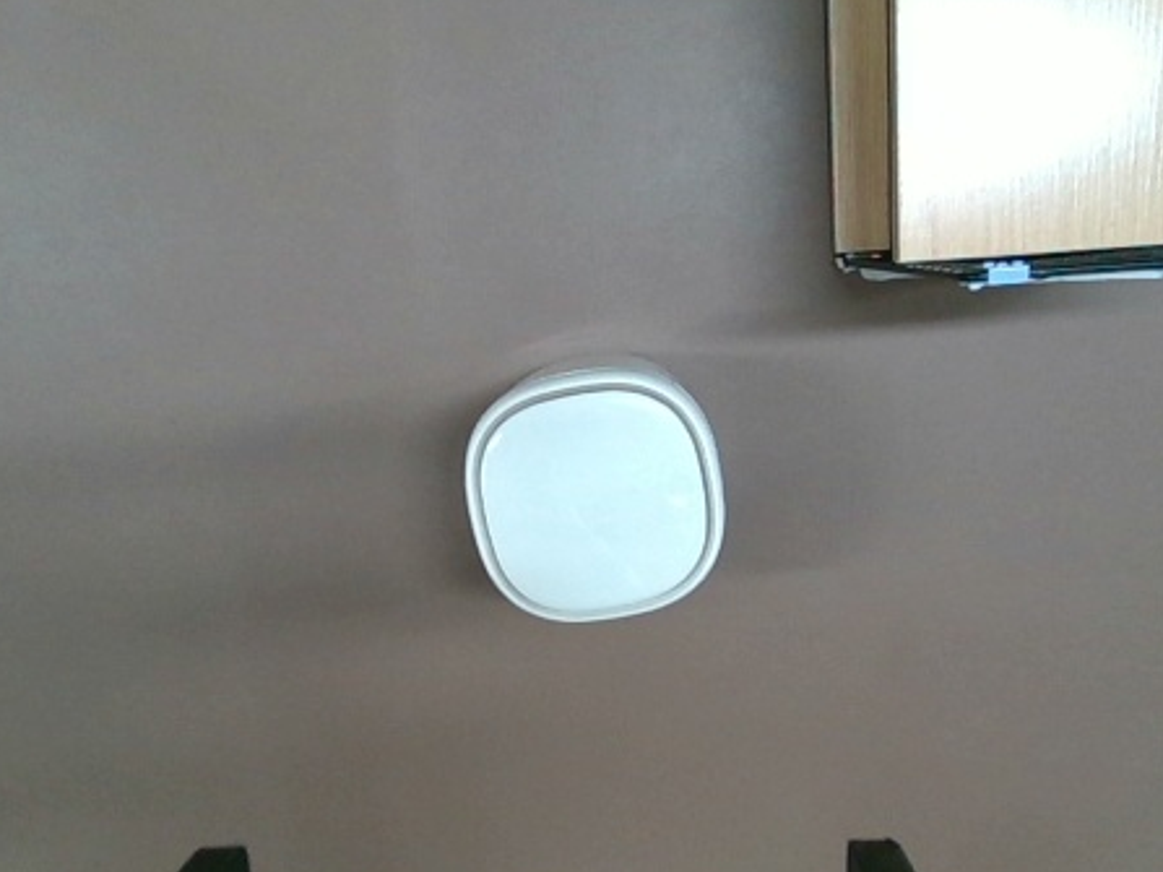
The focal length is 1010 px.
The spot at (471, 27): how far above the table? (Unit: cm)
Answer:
0.0
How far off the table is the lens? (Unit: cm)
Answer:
64.8
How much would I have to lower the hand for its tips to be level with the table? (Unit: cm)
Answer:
50.9
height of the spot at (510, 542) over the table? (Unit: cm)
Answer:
13.9
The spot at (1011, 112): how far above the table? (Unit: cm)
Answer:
15.9
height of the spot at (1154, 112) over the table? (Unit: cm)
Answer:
15.9
